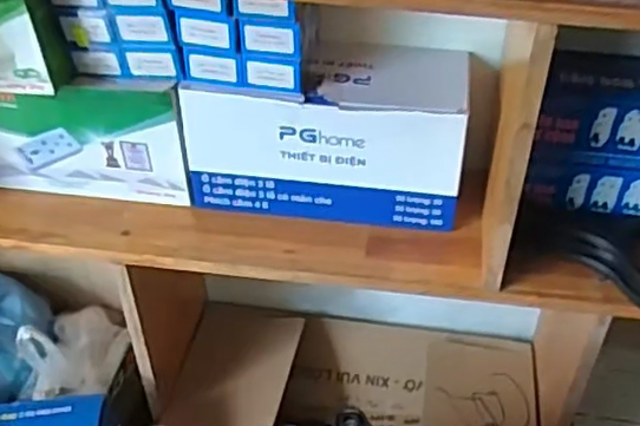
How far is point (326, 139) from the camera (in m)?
0.721
